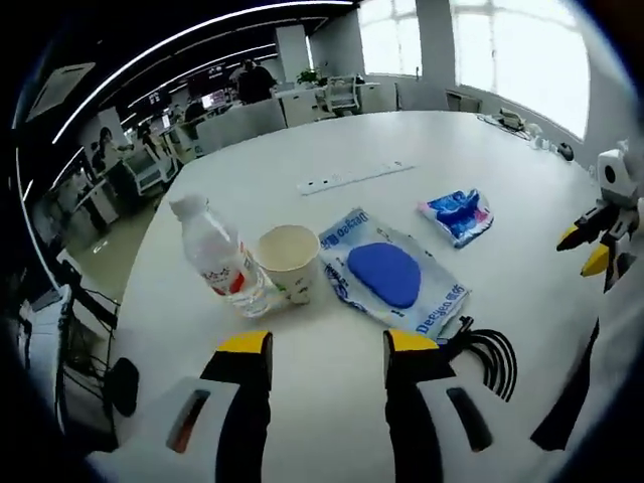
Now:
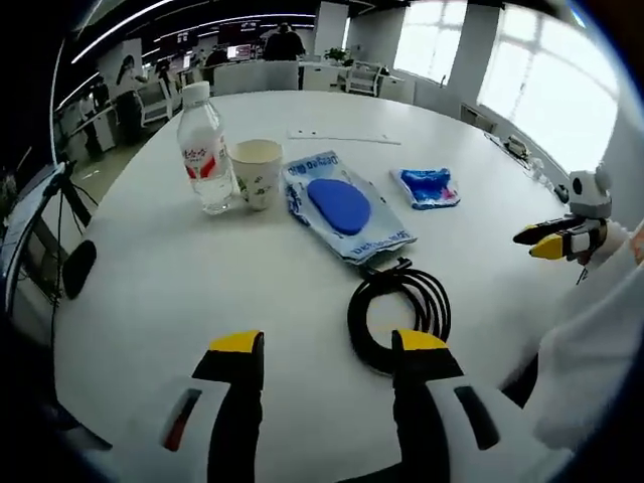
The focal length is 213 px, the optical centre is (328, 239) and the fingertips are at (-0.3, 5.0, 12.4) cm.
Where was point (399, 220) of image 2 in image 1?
[450, 272]
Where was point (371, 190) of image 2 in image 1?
[413, 244]
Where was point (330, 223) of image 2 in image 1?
[385, 301]
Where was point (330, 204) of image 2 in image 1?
[378, 277]
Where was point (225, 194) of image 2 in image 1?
[263, 297]
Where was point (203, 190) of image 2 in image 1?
[238, 301]
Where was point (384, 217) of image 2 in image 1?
[434, 273]
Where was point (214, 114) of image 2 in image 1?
[221, 226]
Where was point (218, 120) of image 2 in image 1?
[228, 233]
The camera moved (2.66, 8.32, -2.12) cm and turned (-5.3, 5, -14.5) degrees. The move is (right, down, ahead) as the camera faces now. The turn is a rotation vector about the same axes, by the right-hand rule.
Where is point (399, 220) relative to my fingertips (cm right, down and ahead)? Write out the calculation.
Same point in image 1: (450, 272)
Lens distortion: too large to triangulate
Depth by eye ≈ 28.4 cm
Right of the camera ≈ 10.0 cm
Down from the camera ≈ -2.6 cm
From the fingertips = (right, down, depth) - fingertips = (10.0, -2.6, 28.4) - (-0.3, 5.0, 12.4) = (10.3, -7.6, 16.0) cm
If I closed now, would that point be between the fingertips? no
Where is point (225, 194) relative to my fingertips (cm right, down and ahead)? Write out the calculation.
Same point in image 1: (263, 297)
Lens distortion: too large to triangulate
Depth by eye ≈ 25.7 cm
Right of the camera ≈ -13.7 cm
Down from the camera ≈ -6.0 cm
From the fingertips = (right, down, depth) - fingertips = (-13.7, -6.0, 25.7) - (-0.3, 5.0, 12.4) = (-13.4, -11.0, 13.3) cm
If I closed now, would that point be between the fingertips? no
